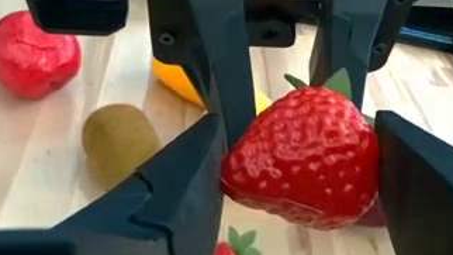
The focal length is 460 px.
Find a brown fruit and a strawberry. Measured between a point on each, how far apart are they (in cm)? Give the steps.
Brown fruit: at (120, 141), depth ≈ 35.7 cm
Strawberry: at (298, 172), depth ≈ 9.2 cm
Difference across the image ≈ 12.6 cm
Depth difference = 35.7 - 9.2 = 26.5 cm
Total distance = √(difference across the image² + depth difference²) = √(12.6² + 26.5²) = 29.3 cm
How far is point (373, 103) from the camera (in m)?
0.582
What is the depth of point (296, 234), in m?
0.391
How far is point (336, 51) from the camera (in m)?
0.133
